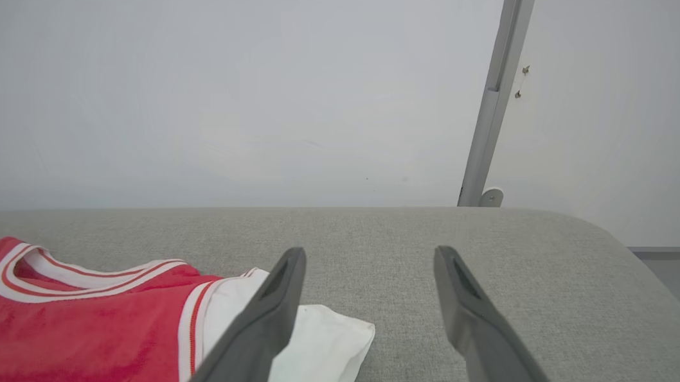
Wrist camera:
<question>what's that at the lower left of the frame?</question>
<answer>It's a red and white garment with striped trim.</answer>
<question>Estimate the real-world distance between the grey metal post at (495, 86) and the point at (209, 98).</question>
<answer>roughly 0.427 m</answer>
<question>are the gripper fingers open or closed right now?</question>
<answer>The fingers are open with a gap between them.</answer>
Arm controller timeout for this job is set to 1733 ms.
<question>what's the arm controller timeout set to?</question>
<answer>1733 ms</answer>
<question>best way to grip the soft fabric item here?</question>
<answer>Pinch a raised fold and lift gently.</answer>
